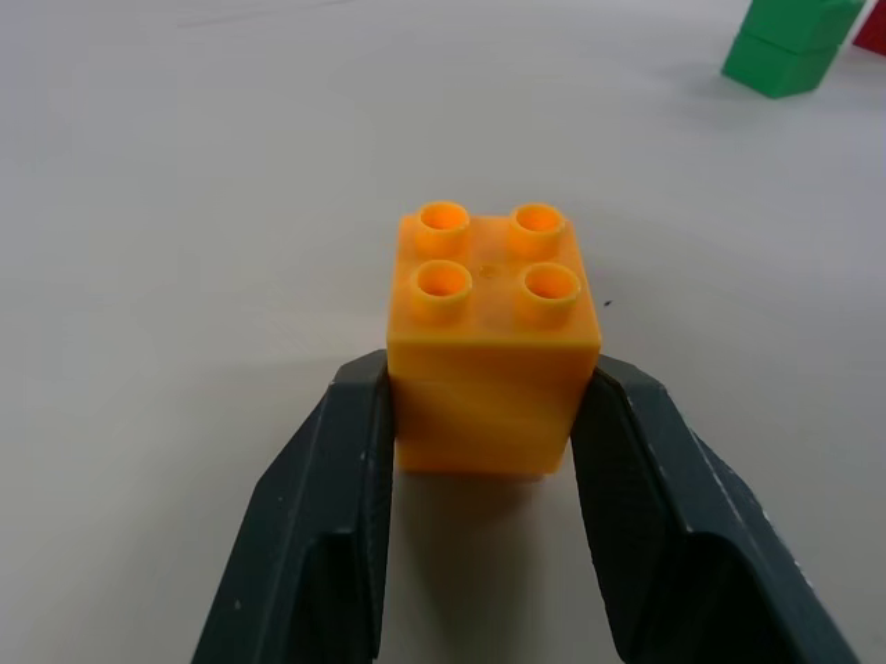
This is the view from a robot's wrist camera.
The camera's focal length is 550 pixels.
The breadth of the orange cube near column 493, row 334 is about 1.2 in.
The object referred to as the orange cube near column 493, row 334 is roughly 1.8 in long.
